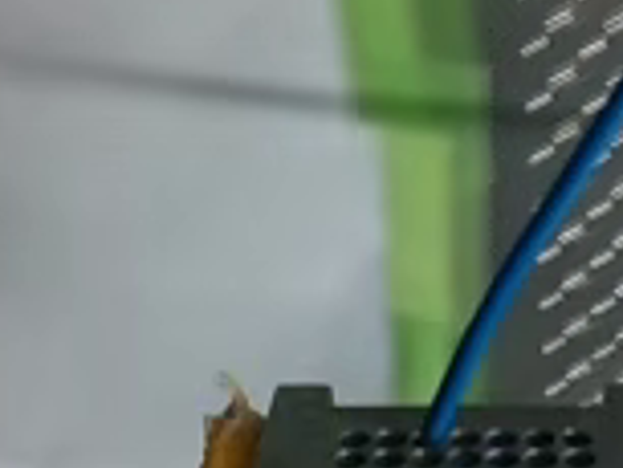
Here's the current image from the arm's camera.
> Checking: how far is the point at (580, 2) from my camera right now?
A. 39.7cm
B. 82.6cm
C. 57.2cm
A
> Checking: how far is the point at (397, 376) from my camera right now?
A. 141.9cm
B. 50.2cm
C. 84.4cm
B
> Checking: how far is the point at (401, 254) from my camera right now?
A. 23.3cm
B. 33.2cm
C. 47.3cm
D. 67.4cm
C
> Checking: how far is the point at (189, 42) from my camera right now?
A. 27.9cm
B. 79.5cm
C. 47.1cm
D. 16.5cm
C
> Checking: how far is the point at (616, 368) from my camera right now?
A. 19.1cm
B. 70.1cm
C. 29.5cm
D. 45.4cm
D
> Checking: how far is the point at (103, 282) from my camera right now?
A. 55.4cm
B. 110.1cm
A
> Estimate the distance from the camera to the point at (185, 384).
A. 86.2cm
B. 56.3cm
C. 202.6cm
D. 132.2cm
B
